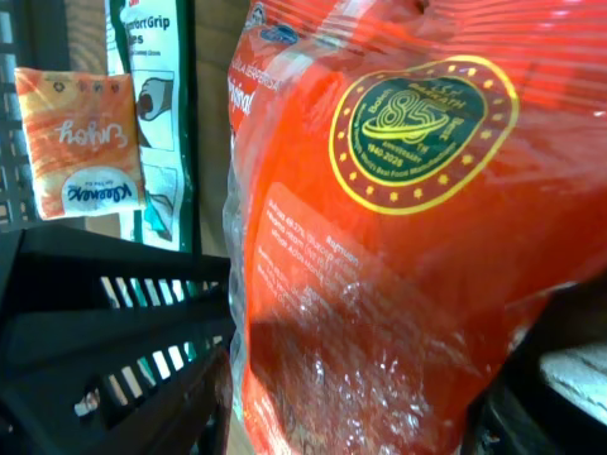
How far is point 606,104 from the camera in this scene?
0.206 ft

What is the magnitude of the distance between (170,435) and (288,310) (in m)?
0.035

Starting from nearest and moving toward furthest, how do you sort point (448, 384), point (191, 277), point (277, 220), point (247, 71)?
point (448, 384) < point (277, 220) < point (247, 71) < point (191, 277)

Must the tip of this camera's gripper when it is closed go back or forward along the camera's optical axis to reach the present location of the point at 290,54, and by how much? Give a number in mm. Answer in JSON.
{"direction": "forward", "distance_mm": 19}

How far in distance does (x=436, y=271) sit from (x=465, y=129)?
0.084 feet

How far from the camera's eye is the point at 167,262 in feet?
0.505

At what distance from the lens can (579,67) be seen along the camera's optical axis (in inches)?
2.57

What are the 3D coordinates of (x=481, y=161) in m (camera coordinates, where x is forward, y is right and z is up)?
(0.066, 0.030, 0.011)

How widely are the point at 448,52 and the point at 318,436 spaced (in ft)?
0.285

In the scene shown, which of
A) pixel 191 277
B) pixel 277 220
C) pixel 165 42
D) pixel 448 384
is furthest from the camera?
pixel 165 42

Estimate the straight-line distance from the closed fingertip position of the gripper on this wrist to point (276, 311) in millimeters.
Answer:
21

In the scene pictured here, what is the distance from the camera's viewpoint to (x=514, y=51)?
7.4 centimetres

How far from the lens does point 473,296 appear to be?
66 mm

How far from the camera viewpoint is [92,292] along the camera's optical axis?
0.152 metres

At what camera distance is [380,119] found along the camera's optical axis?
3.18 inches

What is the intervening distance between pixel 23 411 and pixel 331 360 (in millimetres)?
80

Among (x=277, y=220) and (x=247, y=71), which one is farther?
(x=247, y=71)

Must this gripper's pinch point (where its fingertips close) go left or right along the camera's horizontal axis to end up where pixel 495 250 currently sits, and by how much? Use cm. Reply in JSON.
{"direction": "right", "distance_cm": 2.3}

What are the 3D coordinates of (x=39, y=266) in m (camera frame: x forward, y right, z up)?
(0.142, -0.086, -0.013)

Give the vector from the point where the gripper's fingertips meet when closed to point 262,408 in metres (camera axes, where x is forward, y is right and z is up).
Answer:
(0.011, -0.018, -0.012)

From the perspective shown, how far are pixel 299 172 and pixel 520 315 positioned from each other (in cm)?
5.4

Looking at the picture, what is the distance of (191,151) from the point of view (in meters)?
0.206

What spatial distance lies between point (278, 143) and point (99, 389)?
0.300ft

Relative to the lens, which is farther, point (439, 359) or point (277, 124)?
point (277, 124)

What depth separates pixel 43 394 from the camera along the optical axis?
10.9 cm

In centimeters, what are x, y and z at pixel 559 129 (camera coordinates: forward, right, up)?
(6.4, 4.3, 1.6)

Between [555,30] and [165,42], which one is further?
[165,42]
